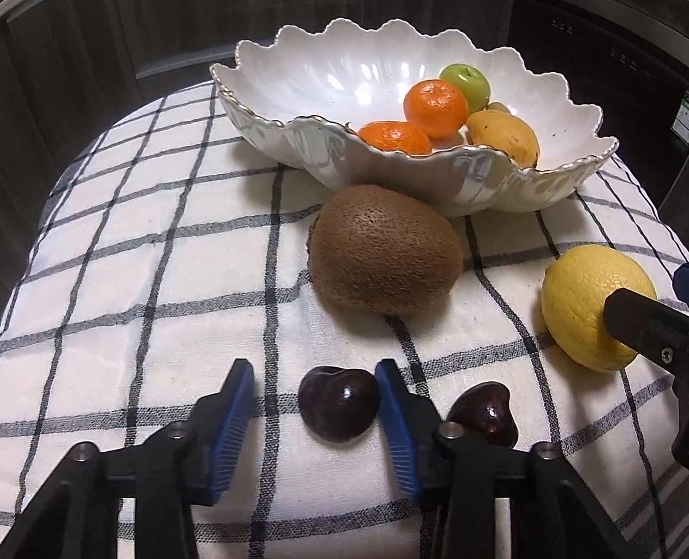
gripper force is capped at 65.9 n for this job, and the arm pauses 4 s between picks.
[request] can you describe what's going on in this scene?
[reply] a two-fingered gripper is reaching over a table with a checked cloth, with a dark cherry between its fingertips. another cherry, a kiwi and a lemon are lying nearby. behind them is a wavy-edged bowl with some more fruit in it.
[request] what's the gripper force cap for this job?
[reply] the gripper force is capped at 65.9 n.
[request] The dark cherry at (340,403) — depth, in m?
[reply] 0.102
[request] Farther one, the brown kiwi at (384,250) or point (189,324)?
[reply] point (189,324)
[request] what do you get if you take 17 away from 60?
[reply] 60 minus 17 is 43.
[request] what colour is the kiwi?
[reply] the kiwi is brown.
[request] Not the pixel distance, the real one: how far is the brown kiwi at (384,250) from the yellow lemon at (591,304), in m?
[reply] 0.089
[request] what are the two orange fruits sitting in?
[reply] a scalloped bowl
